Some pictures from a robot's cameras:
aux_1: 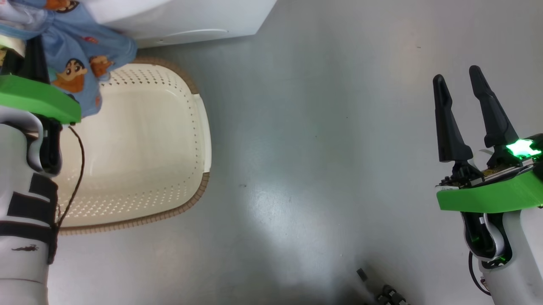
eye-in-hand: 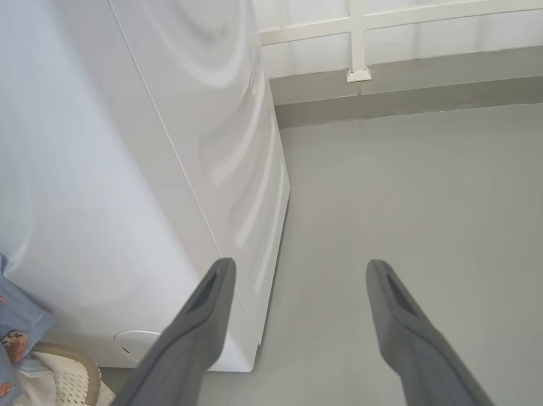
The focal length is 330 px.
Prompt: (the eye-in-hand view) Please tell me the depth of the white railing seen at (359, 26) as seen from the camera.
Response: 39.5 in

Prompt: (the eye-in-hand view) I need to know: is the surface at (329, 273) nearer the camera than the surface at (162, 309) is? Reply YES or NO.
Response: NO

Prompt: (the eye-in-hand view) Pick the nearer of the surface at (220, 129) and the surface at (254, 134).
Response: the surface at (220, 129)

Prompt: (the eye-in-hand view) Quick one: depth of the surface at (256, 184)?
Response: 20.4 in

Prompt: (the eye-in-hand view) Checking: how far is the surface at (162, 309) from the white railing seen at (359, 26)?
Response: 38.6 in

